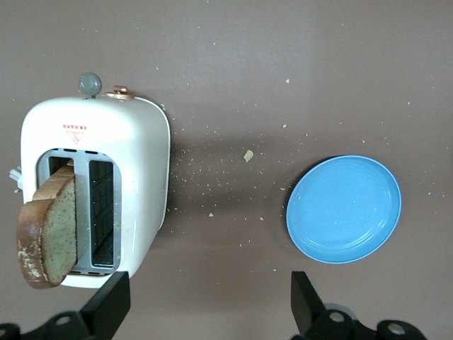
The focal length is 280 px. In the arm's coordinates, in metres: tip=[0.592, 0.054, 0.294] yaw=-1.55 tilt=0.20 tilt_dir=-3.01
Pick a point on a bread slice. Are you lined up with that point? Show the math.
Bread slice: at (46, 227)
Spot straight below the gripper: (218, 158)
Gap right in the image: about -0.152 m
Gap up in the image: about -0.008 m
Image right, in the arm's axes = (cos(yaw), sin(yaw)) = (cos(-1.55), sin(-1.55)) = (0.021, -1.000)
Image up, in the arm's axes = (-sin(yaw), cos(yaw)) = (1.000, 0.021)
Move = gap right * image right + gap up * image up = -0.152 * (0.021, -1.000) + (-0.008) * (1.000, 0.021) = (-0.011, 0.152) m
Target = tip + move = (0.592, 0.054) + (-0.011, 0.152) = (0.581, 0.206) m
Length of the move = sqrt((-0.011)^2 + 0.152^2) = 0.152 m
Lined up (within 0.02 m)? 0.152 >= 0.02, so no
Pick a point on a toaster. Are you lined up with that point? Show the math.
Toaster: at (114, 134)
Spot straight below the gripper: (218, 158)
Gap right in the image: about -0.102 m
Gap up in the image: about 0.067 m
Image right, in the arm's axes = (cos(yaw), sin(yaw)) = (cos(-1.55), sin(-1.55)) = (0.021, -1.000)
Image up, in the arm's axes = (-sin(yaw), cos(yaw)) = (1.000, 0.021)
Move = gap right * image right + gap up * image up = -0.102 * (0.021, -1.000) + 0.067 * (1.000, 0.021) = (0.065, 0.103) m
Target = tip + move = (0.592, 0.054) + (0.065, 0.103) = (0.657, 0.157) m
Length of the move = sqrt(0.065^2 + 0.103^2) = 0.122 m
Lined up (within 0.02 m)? 0.122 >= 0.02, so no
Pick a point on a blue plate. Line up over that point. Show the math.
Blue plate: at (343, 212)
Spot straight below the gripper: (218, 158)
Gap right in the image: about 0.219 m
Gap up in the image: about -0.101 m
Image right, in the arm's axes = (cos(yaw), sin(yaw)) = (cos(-1.55), sin(-1.55)) = (0.021, -1.000)
Image up, in the arm's axes = (-sin(yaw), cos(yaw)) = (1.000, 0.021)
Move = gap right * image right + gap up * image up = 0.219 * (0.021, -1.000) + (-0.101) * (1.000, 0.021) = (-0.096, -0.221) m
Target = tip + move = (0.592, 0.054) + (-0.096, -0.221) = (0.496, -0.167) m
Length of the move = sqrt((-0.096)^2 + (-0.221)^2) = 0.241 m
Lined up to begin with (within 0.02 m)? 0.241 >= 0.02, so no
